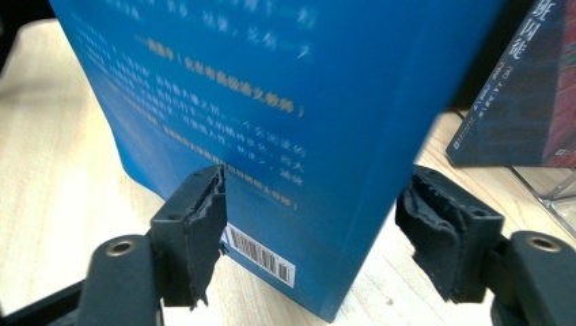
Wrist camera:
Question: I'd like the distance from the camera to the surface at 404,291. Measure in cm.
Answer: The depth is 16.0 cm.

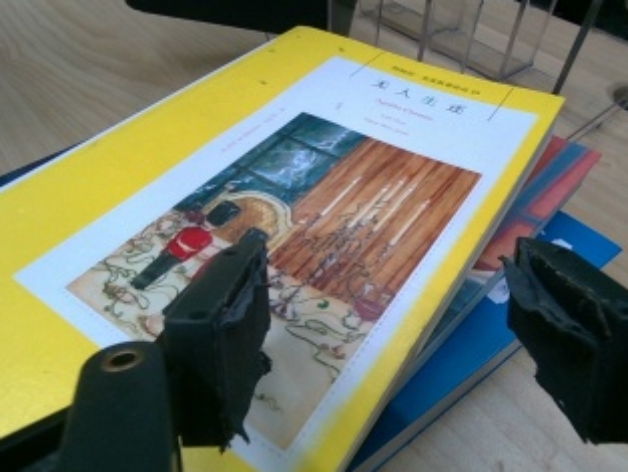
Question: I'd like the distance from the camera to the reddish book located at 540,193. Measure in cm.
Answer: The depth is 16.7 cm.

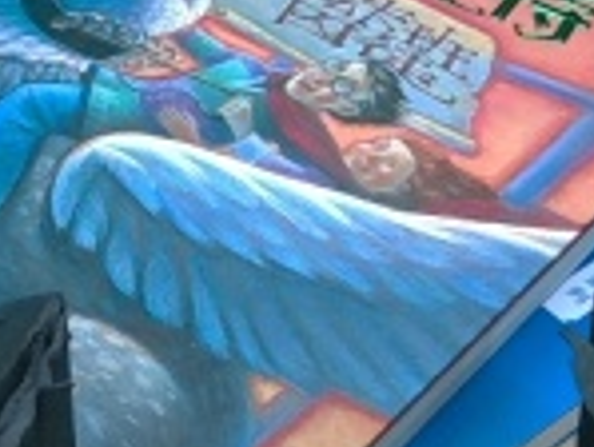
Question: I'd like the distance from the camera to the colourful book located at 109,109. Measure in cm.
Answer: The depth is 16.1 cm.

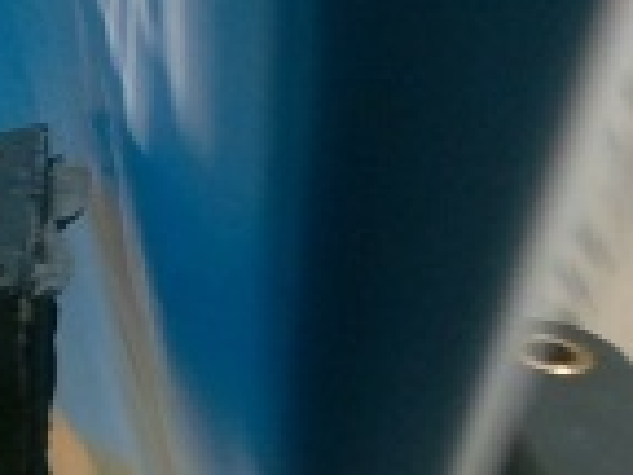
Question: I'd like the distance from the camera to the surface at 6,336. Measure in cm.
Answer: The depth is 7.7 cm.

